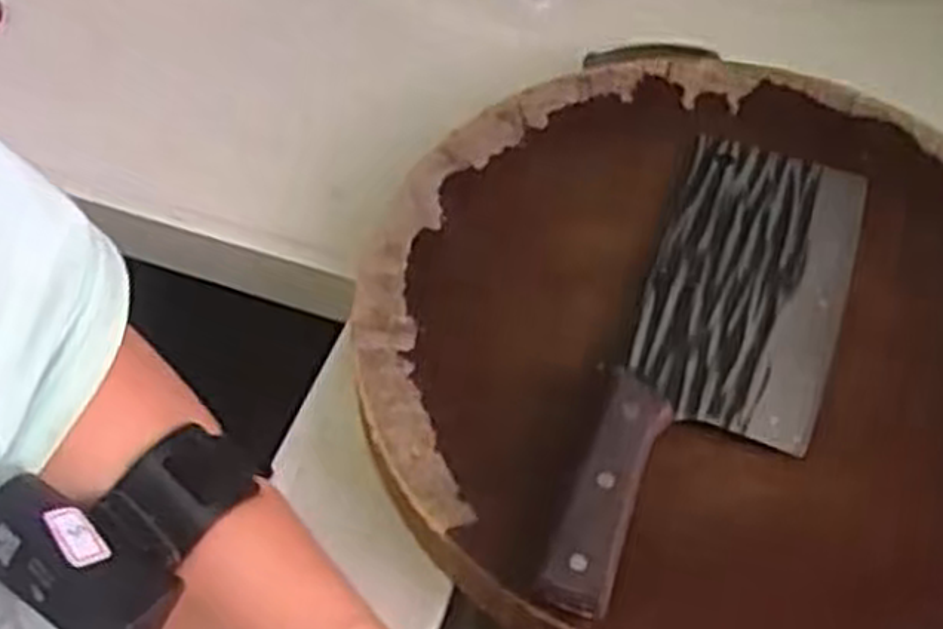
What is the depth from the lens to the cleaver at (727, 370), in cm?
52.3
